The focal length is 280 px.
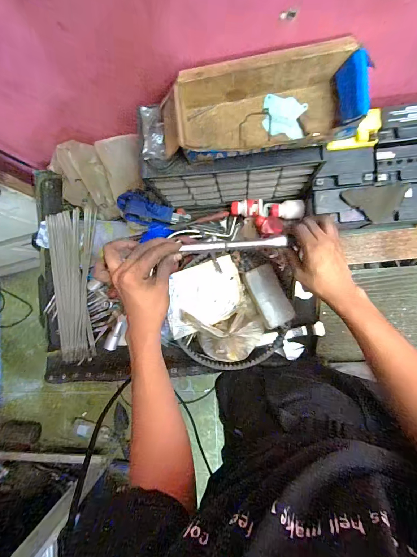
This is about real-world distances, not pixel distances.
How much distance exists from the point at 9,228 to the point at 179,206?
77.1 cm

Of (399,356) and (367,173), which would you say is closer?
(399,356)

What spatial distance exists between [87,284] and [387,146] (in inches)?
26.46

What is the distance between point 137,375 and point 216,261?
10.45 inches

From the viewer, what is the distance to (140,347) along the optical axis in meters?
0.393

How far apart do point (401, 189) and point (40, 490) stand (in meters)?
1.671

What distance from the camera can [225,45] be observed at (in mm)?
395

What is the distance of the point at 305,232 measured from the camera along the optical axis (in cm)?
44.5

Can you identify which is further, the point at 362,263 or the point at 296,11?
the point at 362,263

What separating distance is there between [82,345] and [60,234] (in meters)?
0.265

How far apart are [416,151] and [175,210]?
474 millimetres

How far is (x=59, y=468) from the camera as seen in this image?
1287mm

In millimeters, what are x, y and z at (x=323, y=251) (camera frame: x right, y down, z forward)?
(177, -42, 435)

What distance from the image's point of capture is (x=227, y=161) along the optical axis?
45.0 centimetres

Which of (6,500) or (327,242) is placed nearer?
(327,242)

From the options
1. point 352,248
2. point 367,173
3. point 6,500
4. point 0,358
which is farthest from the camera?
point 0,358

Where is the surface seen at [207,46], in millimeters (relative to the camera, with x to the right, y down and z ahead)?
(-2, -325, 398)

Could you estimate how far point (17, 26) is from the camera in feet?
1.129

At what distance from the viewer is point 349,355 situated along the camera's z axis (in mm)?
598

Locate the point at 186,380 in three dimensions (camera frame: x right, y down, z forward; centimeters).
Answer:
(-11.1, 50.2, 138.5)

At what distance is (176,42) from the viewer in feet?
1.291

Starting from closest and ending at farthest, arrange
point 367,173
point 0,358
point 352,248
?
point 367,173 < point 352,248 < point 0,358

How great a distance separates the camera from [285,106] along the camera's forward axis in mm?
432
